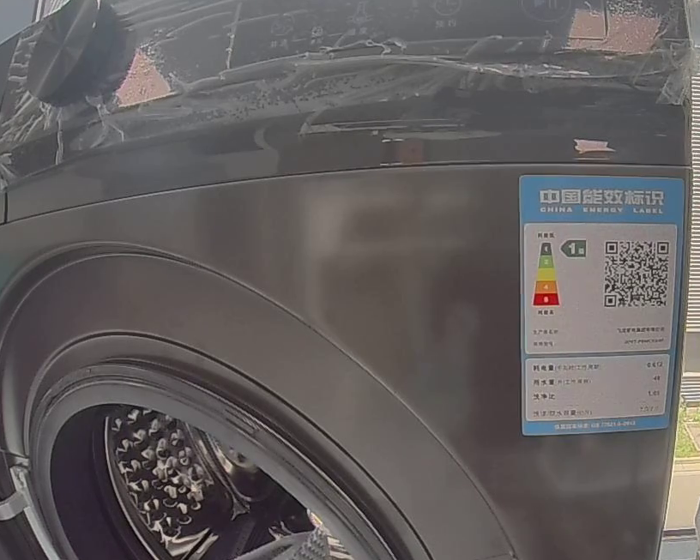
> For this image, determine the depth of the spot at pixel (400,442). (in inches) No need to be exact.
8
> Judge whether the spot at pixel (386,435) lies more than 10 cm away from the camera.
yes
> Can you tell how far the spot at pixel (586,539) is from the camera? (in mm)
171
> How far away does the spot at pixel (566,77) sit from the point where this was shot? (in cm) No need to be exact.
15
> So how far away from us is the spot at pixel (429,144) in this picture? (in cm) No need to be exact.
17
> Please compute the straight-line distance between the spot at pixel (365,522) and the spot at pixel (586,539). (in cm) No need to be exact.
11
